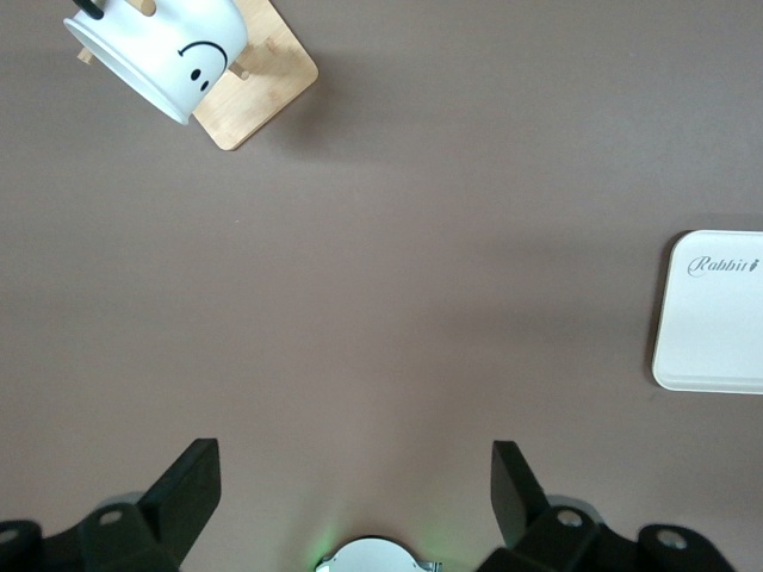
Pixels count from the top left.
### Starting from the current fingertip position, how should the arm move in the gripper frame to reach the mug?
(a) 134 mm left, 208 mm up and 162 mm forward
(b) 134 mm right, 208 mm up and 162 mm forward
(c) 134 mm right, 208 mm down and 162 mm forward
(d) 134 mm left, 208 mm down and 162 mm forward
a

